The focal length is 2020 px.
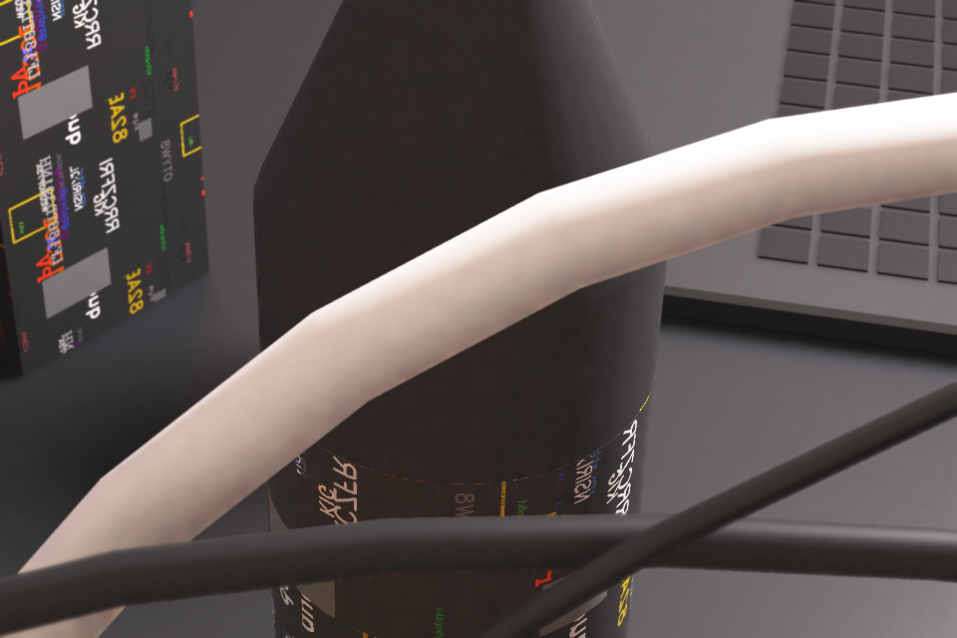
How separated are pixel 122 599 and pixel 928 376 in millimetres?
465

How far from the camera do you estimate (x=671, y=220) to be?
212 mm

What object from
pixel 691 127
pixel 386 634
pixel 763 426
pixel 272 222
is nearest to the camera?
pixel 272 222

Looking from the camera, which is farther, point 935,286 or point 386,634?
point 935,286

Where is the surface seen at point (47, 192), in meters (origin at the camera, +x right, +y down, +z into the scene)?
(-0.124, -0.036, 0.583)

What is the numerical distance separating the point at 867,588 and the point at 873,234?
151mm

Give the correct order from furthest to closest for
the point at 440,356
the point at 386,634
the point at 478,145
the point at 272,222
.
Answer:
the point at 386,634, the point at 272,222, the point at 478,145, the point at 440,356

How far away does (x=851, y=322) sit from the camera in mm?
628

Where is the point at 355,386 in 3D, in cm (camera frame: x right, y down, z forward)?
(-1.3, 0.7, 20.9)

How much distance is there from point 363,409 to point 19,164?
250 millimetres

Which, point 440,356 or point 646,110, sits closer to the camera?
point 440,356

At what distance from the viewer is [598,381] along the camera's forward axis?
14.02 inches

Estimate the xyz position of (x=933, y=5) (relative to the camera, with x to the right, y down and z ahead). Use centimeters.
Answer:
(17.6, -12.1, 78.0)

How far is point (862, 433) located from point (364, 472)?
18.0 cm

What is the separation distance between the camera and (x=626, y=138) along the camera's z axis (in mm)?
347

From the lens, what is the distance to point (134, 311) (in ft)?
2.08

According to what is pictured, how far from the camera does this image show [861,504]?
57.7cm

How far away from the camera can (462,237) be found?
21.3 cm

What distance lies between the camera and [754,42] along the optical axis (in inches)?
29.76

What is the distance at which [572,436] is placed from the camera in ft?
1.18

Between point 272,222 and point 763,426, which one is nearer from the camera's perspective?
point 272,222

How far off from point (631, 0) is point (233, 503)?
0.59 meters

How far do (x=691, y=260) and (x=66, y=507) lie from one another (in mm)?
213
